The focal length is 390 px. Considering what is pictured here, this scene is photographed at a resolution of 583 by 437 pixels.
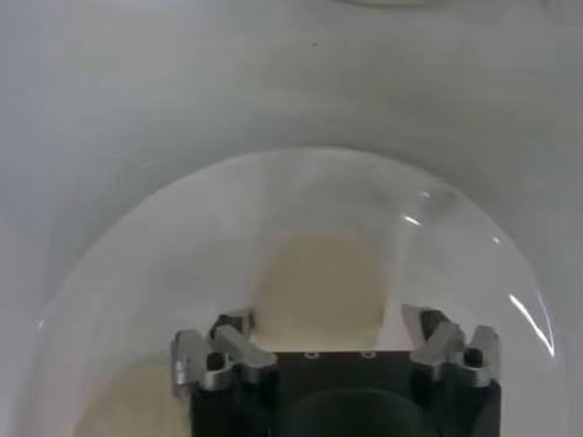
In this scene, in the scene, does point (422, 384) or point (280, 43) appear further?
point (280, 43)

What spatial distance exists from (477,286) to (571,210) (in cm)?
8.4

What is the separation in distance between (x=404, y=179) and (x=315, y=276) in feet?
0.242

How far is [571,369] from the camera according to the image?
245 millimetres

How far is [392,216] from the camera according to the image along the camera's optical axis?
22.3cm

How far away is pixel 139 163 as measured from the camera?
0.226 metres

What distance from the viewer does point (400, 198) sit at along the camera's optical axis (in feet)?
0.718

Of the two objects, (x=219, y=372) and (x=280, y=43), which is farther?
(x=280, y=43)

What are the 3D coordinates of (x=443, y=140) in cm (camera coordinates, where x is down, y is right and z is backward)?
(-4.8, 9.3, -23.6)

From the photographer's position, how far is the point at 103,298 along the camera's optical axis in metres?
0.213

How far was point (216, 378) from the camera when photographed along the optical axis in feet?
0.466

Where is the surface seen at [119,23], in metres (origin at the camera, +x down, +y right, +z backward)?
(-0.108, -0.095, -0.224)

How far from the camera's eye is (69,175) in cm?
22.4

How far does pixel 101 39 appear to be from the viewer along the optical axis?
0.223 metres

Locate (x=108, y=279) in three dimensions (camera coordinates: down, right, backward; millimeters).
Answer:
(32, -96, -212)

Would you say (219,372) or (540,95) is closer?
(219,372)

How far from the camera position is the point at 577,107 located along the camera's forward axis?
9.48 inches

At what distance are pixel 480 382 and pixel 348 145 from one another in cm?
14.4

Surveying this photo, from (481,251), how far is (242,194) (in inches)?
5.50

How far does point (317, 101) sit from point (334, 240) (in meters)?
0.082

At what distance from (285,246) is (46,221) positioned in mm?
132
